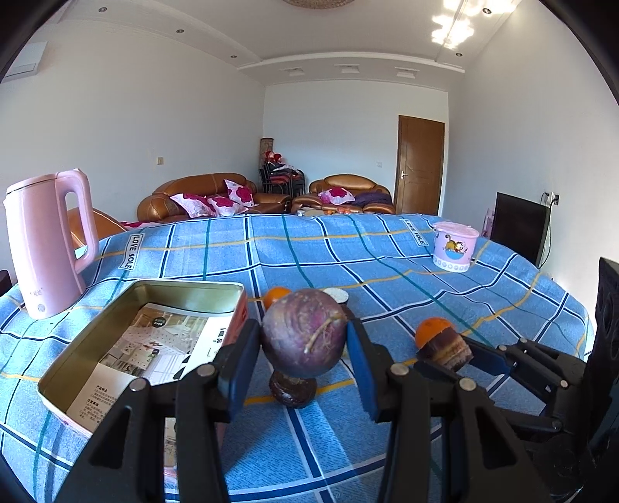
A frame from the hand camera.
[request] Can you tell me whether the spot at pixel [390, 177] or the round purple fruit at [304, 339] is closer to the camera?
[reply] The nearer one is the round purple fruit at [304, 339].
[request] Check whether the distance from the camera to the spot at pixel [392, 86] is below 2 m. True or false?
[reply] false
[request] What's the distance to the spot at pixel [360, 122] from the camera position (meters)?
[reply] The camera is 3.64 m from the spot at pixel [360, 122].
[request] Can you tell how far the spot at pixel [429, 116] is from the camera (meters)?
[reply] It's roughly 3.23 m from the lens.
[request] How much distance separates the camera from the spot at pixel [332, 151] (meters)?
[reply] Roughly 3.95 m.
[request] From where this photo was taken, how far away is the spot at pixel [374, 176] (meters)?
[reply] 3.92 m.
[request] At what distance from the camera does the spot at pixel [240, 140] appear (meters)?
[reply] Roughly 3.55 m.
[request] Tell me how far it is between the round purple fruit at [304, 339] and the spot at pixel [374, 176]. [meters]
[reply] Just about 4.34 m.
